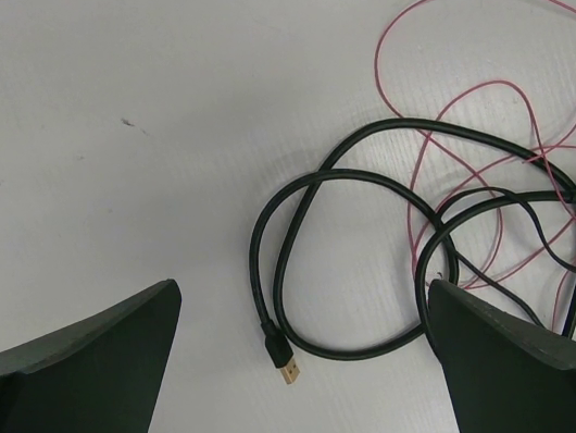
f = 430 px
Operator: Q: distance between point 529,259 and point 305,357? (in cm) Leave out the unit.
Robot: 14.4
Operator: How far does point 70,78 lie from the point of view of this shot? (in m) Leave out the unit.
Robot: 0.239
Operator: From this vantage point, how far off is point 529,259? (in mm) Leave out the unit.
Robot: 240
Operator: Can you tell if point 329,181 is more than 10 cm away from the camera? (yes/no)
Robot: Yes
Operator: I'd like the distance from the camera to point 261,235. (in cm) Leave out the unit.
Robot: 24.0
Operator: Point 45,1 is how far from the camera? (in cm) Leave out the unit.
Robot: 23.4
